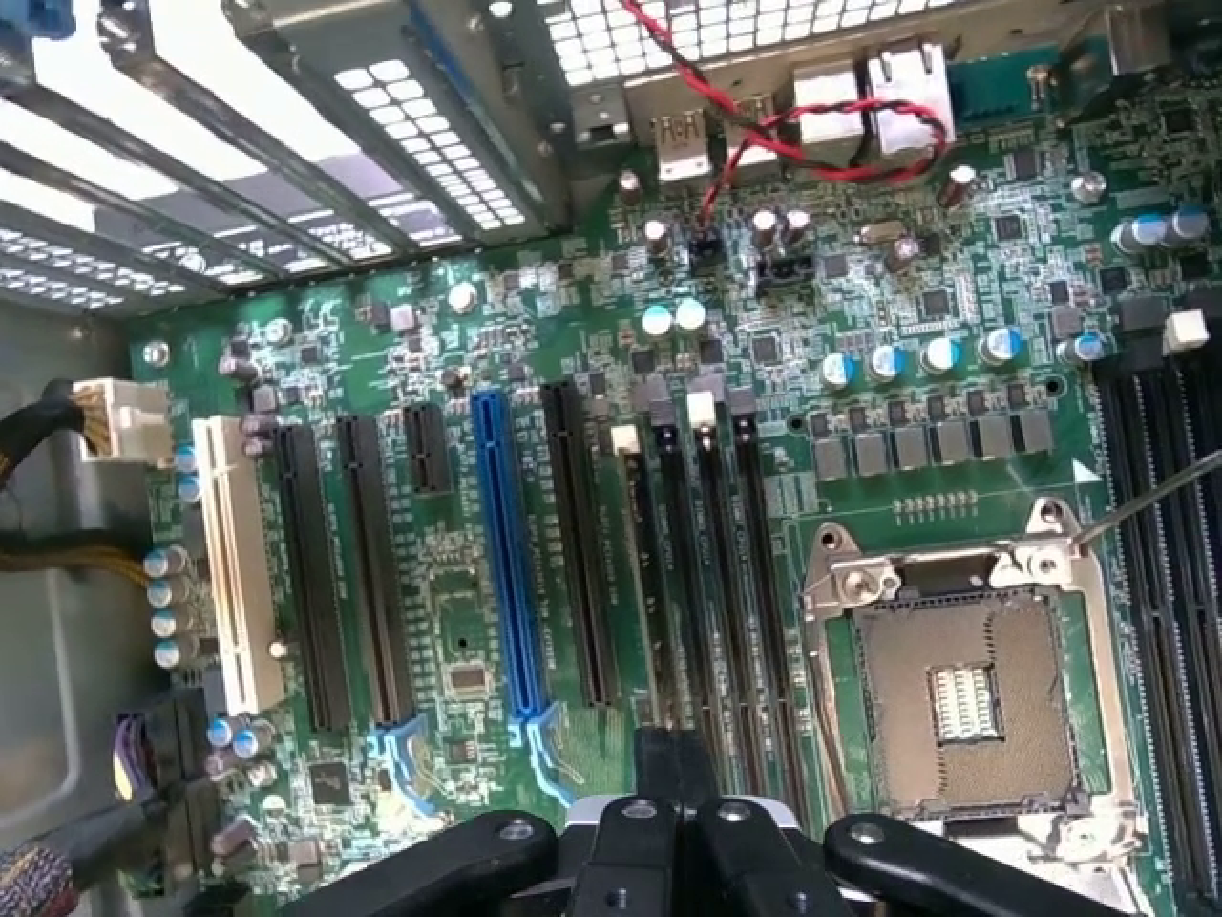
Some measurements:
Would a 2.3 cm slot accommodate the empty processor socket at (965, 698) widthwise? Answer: no
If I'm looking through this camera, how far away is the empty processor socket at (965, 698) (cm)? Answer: It's 19.9 cm away.
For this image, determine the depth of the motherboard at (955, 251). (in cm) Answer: It's about 20.0 cm away.
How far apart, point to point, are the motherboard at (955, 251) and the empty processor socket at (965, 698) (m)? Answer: About 0.120 m.
